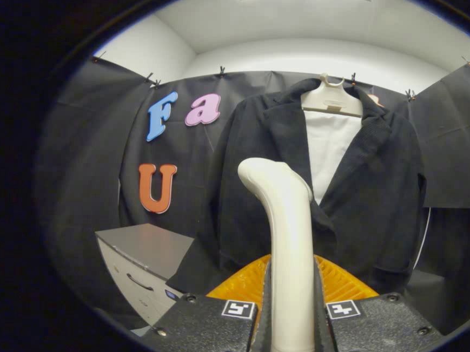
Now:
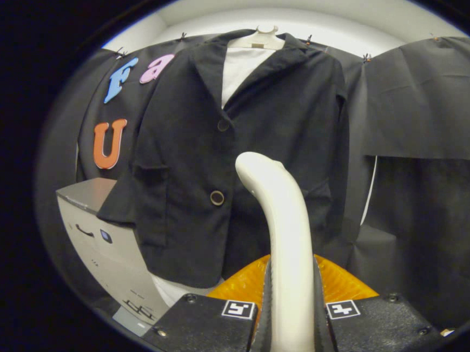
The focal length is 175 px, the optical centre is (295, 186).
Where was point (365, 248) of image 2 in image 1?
[414, 289]
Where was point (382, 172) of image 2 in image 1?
[435, 222]
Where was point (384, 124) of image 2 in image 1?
[438, 174]
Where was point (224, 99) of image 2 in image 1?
[318, 190]
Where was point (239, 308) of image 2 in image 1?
on the gripper
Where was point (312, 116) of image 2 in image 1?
[403, 204]
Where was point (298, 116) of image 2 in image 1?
[392, 207]
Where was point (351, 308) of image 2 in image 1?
on the gripper
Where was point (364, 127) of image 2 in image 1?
hidden
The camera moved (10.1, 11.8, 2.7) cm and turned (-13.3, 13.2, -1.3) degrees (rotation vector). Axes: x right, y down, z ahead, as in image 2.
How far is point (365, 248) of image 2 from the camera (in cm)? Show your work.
Match in image 1: (414, 289)
Lens distortion: too large to triangulate
Depth by eye ~ 78.2 cm
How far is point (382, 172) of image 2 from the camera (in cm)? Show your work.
Match in image 1: (435, 222)
Lens distortion: too large to triangulate
Depth by eye ~ 78.8 cm
